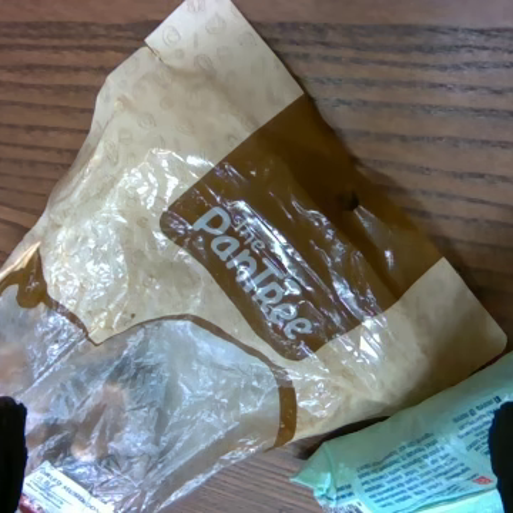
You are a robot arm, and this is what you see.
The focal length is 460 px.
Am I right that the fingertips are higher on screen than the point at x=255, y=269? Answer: no
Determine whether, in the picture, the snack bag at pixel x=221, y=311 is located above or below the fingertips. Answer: above
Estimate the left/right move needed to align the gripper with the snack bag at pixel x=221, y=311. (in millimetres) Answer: left by 17 mm
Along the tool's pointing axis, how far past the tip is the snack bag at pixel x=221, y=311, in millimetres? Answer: roughly 65 mm
